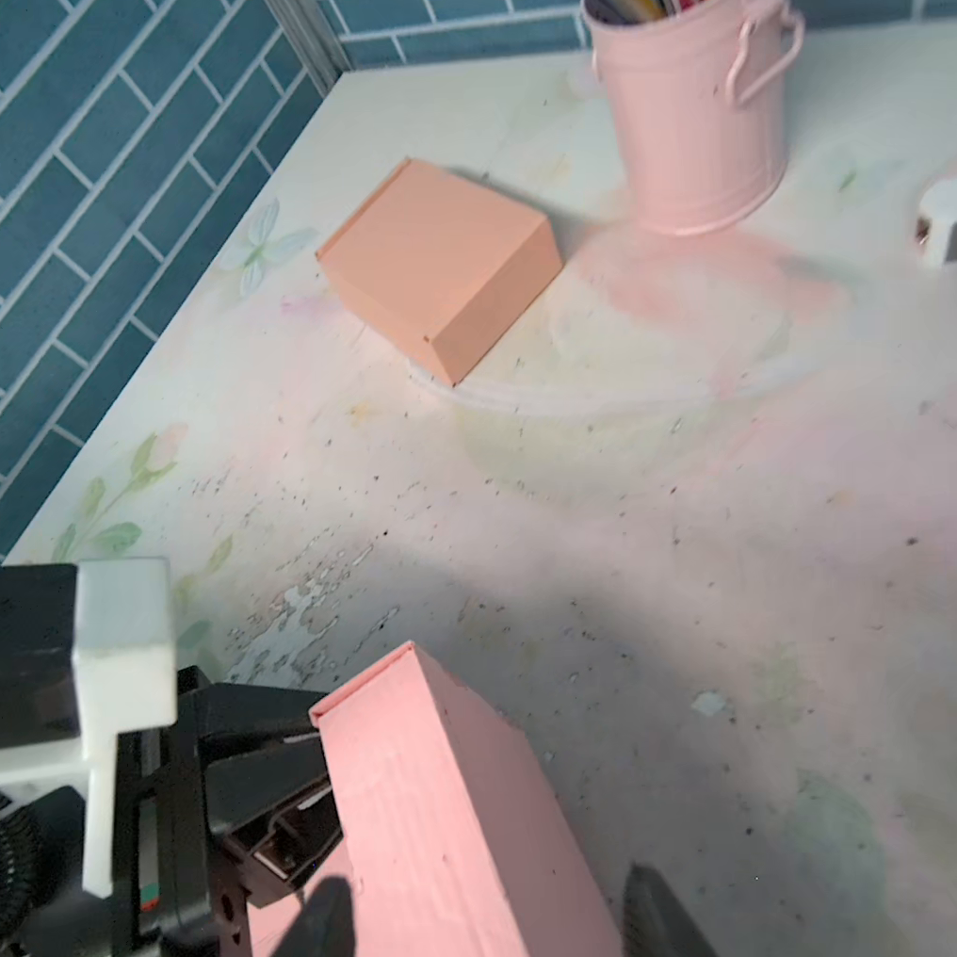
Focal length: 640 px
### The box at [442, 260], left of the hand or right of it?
left

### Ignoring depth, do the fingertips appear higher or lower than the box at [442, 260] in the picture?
lower

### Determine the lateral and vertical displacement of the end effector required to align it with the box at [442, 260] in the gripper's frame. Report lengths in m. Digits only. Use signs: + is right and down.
(-0.018, -0.053)

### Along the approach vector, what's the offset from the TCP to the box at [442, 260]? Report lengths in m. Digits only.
0.377

